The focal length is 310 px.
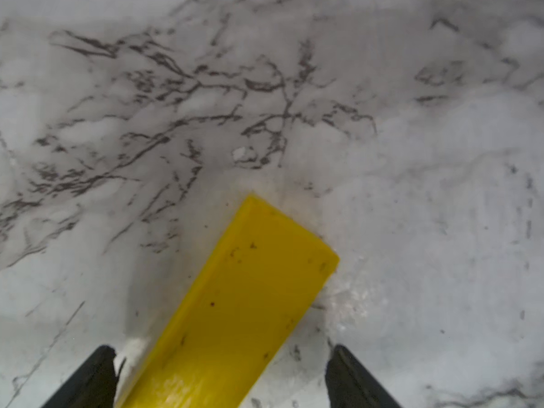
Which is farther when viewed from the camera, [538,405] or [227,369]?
[538,405]

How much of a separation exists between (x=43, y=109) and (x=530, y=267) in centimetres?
15.7

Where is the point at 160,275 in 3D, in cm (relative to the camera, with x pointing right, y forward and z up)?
(-3.7, 9.6, -2.2)

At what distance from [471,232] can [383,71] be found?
53mm

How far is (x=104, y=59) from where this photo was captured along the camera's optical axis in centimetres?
8.4

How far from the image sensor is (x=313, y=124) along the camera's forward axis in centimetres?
9.4

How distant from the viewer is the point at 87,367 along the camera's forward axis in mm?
78

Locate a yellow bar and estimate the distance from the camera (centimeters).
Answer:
[224,330], 9.2 centimeters

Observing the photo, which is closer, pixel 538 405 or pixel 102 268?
pixel 102 268

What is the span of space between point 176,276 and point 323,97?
0.226ft

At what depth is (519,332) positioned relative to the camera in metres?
0.112

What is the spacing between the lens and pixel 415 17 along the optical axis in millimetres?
93

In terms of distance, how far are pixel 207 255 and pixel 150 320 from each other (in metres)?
0.029

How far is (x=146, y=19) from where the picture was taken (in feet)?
0.275

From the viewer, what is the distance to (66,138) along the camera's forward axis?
0.282 feet

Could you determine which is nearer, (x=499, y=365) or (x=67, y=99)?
(x=67, y=99)

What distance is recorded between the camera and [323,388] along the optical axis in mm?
109

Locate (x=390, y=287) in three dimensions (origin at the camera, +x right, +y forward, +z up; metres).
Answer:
(0.037, 0.106, -0.025)
